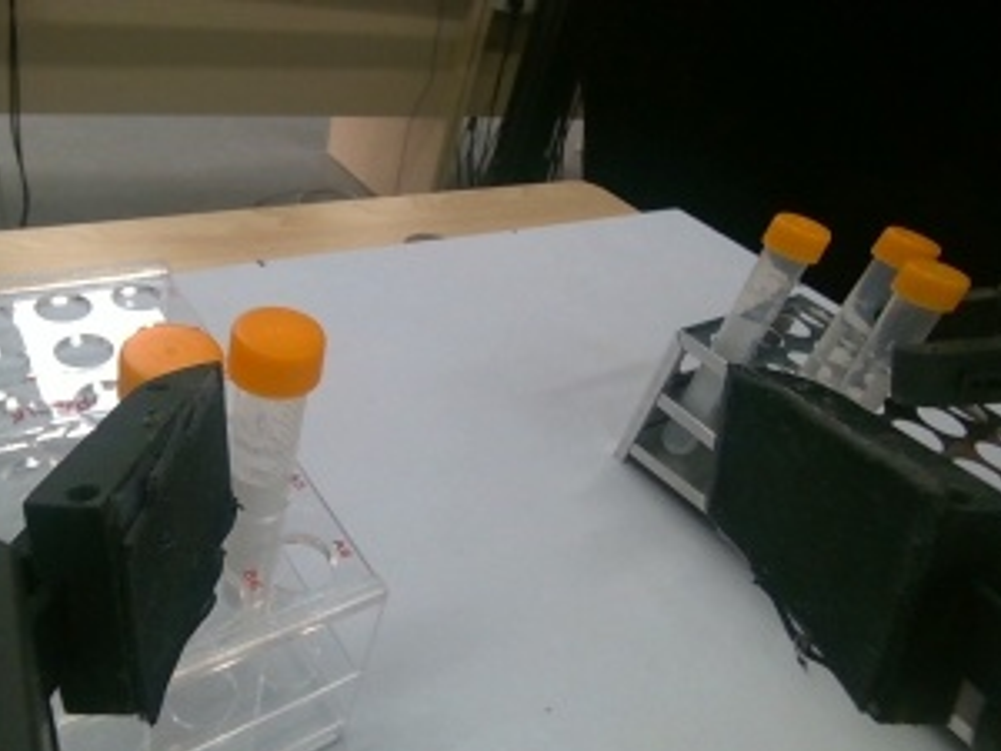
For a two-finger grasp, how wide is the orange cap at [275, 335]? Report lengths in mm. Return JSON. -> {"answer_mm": 19}
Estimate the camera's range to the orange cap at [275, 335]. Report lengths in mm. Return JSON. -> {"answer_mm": 157}
